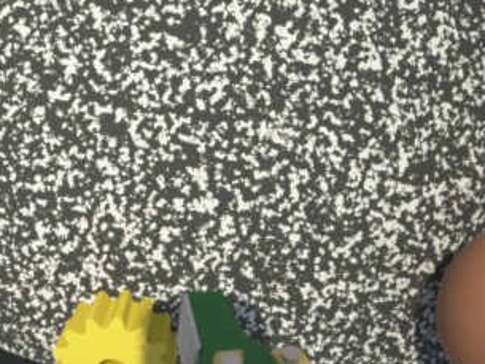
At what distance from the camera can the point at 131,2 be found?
0.165 meters

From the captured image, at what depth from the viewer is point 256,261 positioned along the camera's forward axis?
189 mm

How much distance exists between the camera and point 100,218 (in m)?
0.180

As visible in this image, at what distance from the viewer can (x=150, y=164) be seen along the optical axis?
0.178 metres

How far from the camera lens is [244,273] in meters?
0.190
